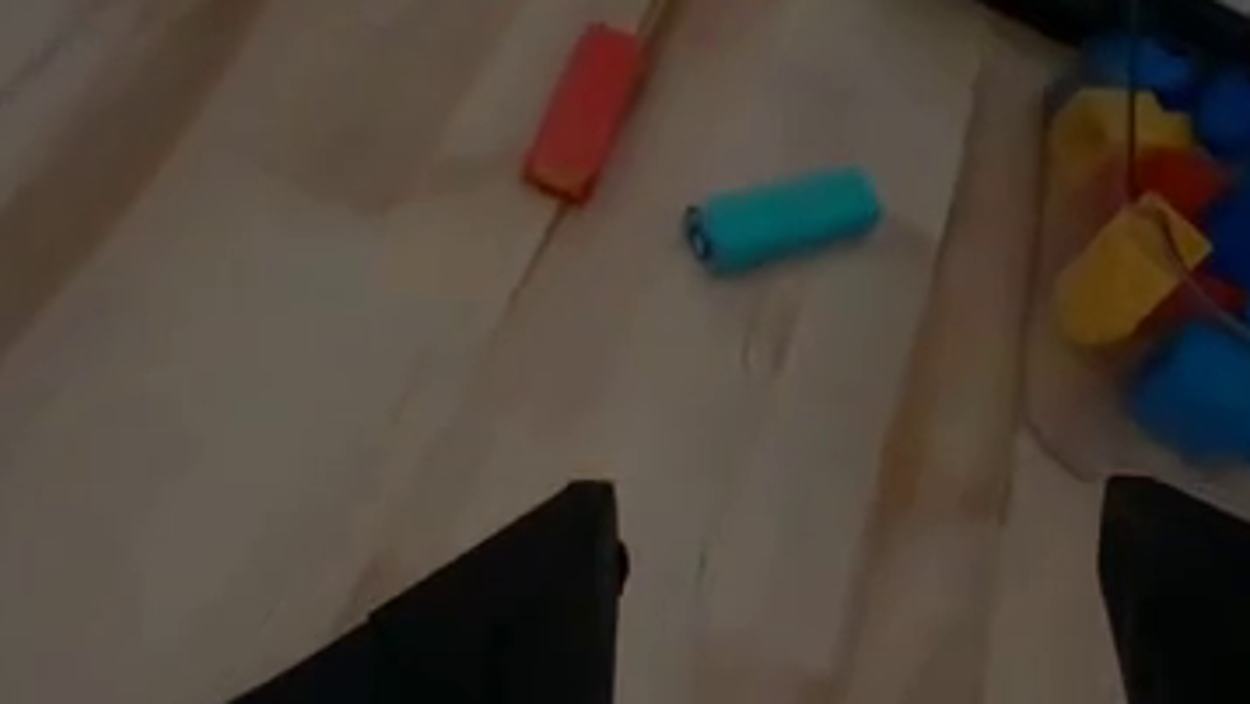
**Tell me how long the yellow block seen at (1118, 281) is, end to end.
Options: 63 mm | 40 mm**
63 mm

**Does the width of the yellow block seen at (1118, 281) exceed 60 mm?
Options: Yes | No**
No

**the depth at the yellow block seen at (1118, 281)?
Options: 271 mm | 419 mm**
419 mm

